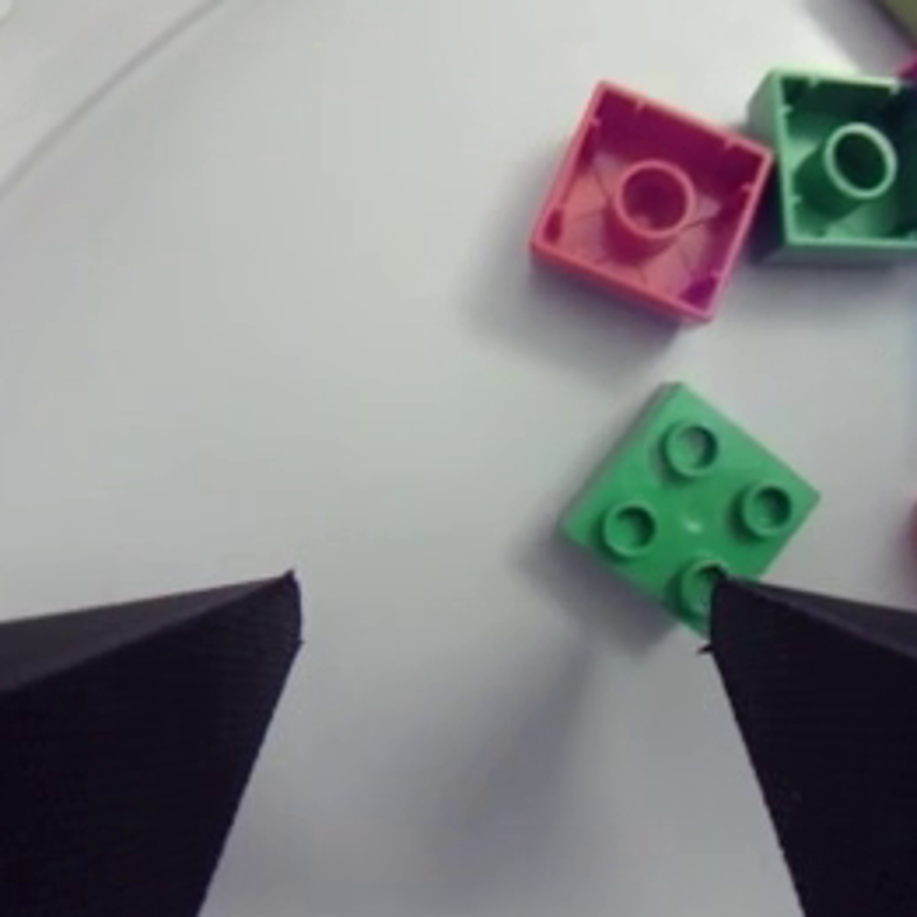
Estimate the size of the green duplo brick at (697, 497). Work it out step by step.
True size ≈ 3.0 cm
Opposite edges: (631, 583), (745, 436)
Size in the image = √((745 - 631)² + (583 - 436)²) = 186 px
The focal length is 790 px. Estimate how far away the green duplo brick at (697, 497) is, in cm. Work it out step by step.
Distance = focal length · true size / size in the image = 790 · 3.0 / 186 = 12.7 cm
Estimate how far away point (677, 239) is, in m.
0.14
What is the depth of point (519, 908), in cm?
14.4
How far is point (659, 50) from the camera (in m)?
0.15
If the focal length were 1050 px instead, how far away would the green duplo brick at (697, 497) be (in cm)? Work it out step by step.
Distance = focal length · true size / size in the image = 1050 · 3.0 / 186 = 16.9 cm
